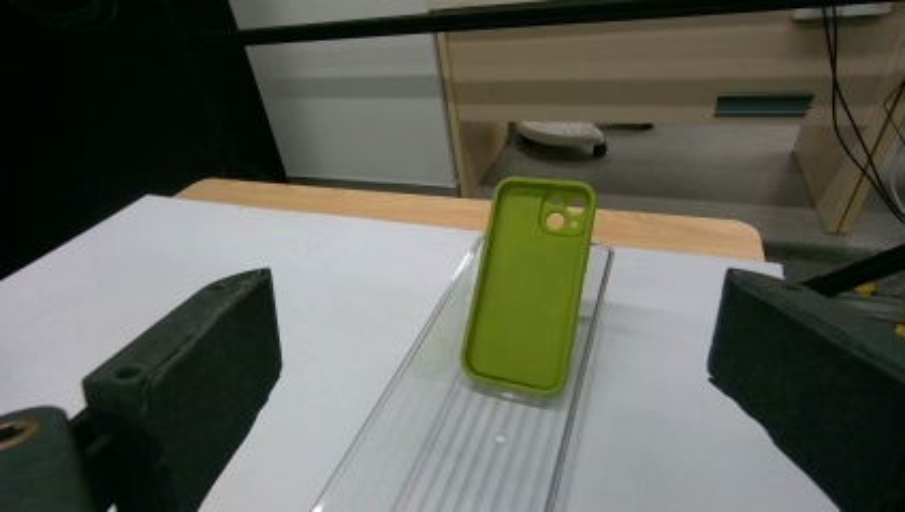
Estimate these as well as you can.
The green case has a width of 72 millimeters.
From one end to the other, the green case is roughly 152 millimeters.
The estimated depth of the green case from the camera is 331 millimeters.
